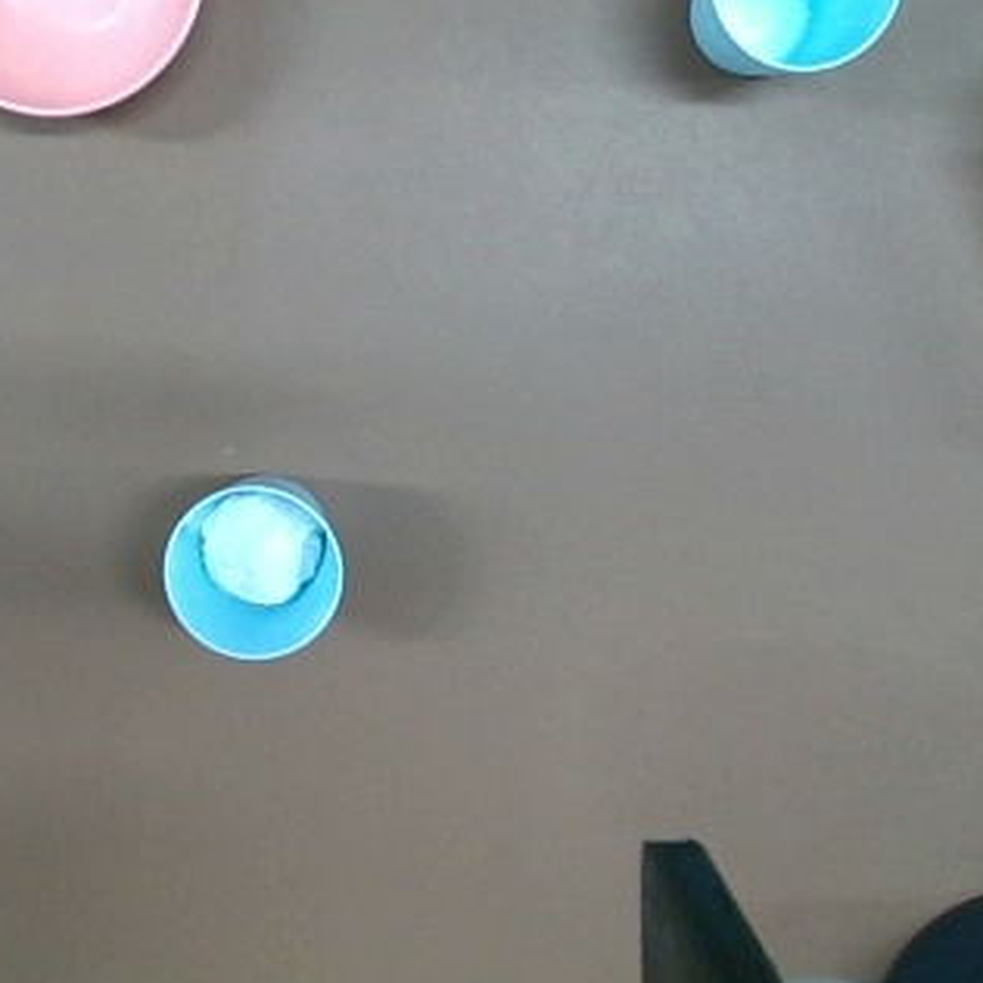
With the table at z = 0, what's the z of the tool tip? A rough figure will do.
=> 42 cm
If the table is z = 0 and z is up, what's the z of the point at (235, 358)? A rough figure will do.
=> 0 cm
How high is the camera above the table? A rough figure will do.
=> 58 cm
